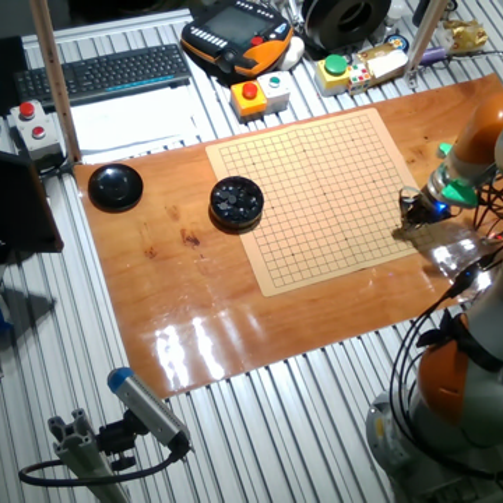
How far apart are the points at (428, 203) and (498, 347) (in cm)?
54.4
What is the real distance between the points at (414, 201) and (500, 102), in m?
0.332
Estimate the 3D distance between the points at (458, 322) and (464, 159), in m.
0.410
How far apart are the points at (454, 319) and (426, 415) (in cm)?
16.0
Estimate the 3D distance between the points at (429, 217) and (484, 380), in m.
0.598
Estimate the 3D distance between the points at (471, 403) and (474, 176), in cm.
50.1
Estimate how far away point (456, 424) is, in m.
0.983
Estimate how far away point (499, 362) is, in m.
0.936
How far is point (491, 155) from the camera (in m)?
1.196
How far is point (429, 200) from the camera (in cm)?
140.4
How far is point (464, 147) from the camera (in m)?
1.240
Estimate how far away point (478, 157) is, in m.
1.217
